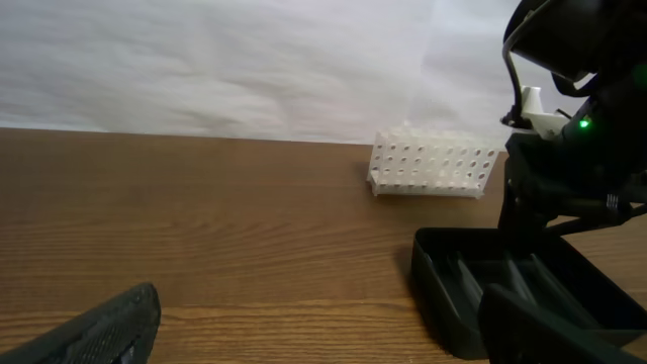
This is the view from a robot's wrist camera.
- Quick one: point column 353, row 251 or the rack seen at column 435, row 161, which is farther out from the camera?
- The rack seen at column 435, row 161.
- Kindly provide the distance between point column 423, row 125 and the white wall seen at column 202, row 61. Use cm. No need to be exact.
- 43 centimetres.
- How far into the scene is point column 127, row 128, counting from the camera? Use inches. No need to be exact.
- 23 inches.
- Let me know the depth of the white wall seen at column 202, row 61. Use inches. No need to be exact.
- 22 inches.
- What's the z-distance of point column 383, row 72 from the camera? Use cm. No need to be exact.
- 60 centimetres.
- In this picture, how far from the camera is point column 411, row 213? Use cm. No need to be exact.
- 47 centimetres.
